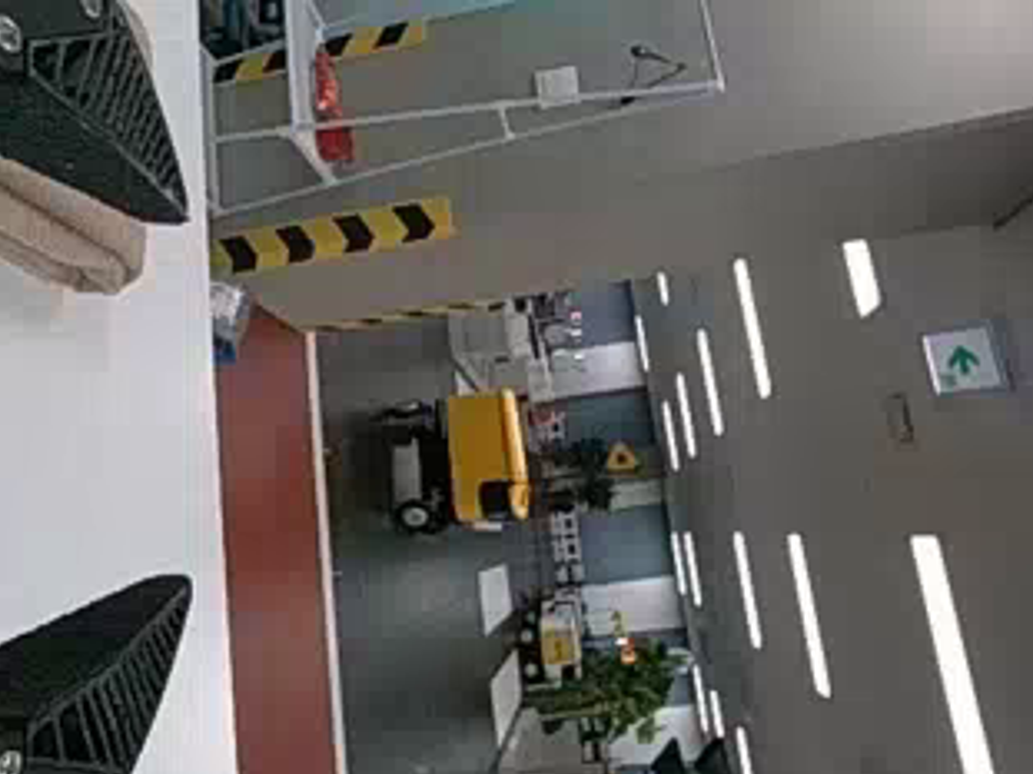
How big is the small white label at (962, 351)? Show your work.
Real span ≈ 23.9 cm
Opposite edges: (959, 329), (970, 391)
Span in pixels = √((970 - 959)² + (391 - 329)²) = 63 px
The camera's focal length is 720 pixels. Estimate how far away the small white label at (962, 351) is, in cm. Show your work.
Distance = focal length × real span / span in pixels = 720 × 23.9 / 63 = 273.1 cm
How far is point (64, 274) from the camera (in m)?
0.404
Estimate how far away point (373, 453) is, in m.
4.058
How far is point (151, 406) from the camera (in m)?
0.499
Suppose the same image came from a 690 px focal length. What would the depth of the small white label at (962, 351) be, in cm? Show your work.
Distance = focal length × real span / span in pixels = 690 × 23.9 / 63 = 261.8 cm
